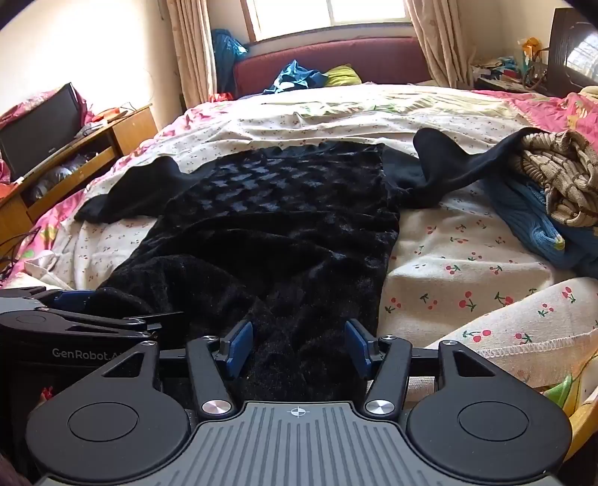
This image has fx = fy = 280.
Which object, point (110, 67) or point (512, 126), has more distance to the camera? point (110, 67)
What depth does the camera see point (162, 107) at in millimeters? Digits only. 1987
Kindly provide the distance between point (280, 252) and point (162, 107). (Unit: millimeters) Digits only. 2502
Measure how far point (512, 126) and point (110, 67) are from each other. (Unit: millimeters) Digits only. 2413
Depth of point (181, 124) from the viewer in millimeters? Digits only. 1067
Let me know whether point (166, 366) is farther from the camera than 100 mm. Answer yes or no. no
